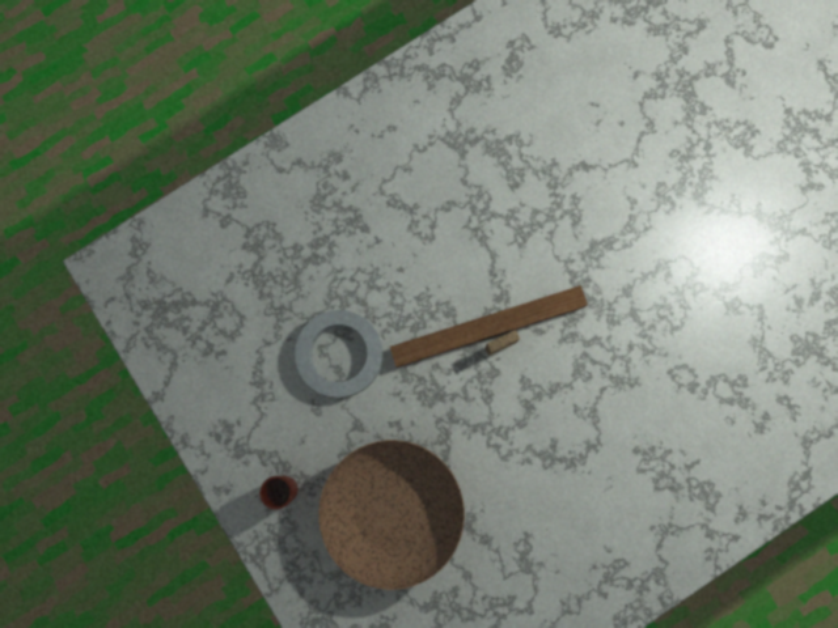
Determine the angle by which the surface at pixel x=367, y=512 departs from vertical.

90°.

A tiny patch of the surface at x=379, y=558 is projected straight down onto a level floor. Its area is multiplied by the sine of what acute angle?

61°.

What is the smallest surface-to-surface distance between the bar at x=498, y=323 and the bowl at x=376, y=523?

9.6 centimetres.

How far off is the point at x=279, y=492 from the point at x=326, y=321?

23.1 centimetres.

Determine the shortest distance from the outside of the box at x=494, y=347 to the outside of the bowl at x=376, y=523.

14.5 centimetres.

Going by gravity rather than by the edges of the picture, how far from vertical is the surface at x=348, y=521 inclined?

64°.

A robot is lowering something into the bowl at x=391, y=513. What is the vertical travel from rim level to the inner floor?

4.8 centimetres.

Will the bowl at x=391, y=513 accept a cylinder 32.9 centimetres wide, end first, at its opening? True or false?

False.

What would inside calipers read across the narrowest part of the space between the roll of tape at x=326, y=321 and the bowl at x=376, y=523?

7.0 centimetres.

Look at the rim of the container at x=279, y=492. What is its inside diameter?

3.5 centimetres.

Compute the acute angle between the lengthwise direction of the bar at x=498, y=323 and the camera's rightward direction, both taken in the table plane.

18°.

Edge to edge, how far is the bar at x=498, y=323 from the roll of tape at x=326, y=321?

1.0 centimetres.

